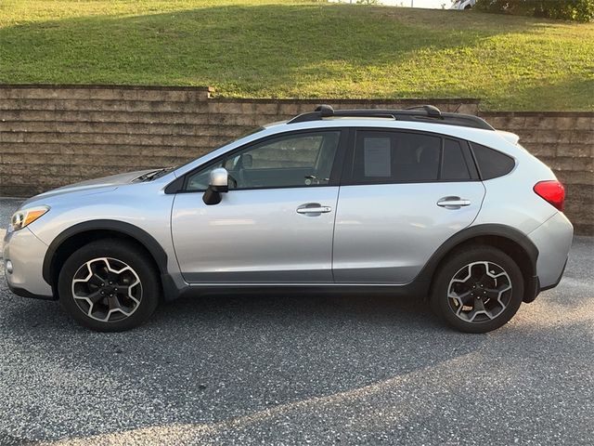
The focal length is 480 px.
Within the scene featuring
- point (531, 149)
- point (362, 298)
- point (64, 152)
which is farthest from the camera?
point (64, 152)

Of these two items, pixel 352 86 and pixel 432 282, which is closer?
pixel 432 282

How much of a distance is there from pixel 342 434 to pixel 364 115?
8.11 feet

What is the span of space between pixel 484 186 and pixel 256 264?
1.83 meters

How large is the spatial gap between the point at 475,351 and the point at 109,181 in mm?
3216

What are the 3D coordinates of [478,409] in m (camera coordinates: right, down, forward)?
(1.07, 1.10, 2.83)

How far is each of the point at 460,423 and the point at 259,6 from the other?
15.5 m

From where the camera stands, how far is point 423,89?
8.74 metres

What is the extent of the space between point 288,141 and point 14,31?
1172 cm

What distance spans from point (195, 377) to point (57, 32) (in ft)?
39.2

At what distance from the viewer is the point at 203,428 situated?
2.61m

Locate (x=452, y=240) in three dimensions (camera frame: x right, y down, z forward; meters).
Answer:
(1.16, 0.13, 3.59)

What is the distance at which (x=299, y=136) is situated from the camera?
3.82m

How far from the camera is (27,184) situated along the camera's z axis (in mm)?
8062

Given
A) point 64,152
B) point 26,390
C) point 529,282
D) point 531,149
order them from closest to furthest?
point 26,390 → point 529,282 → point 531,149 → point 64,152

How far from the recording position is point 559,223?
144 inches

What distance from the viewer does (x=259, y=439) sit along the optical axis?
252 centimetres

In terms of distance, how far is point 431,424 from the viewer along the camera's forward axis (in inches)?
105

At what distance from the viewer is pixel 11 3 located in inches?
620

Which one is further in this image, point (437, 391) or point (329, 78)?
point (329, 78)

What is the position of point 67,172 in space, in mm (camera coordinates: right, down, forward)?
(-3836, -845, 8000)

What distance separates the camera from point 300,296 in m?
4.12

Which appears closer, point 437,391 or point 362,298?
point 437,391
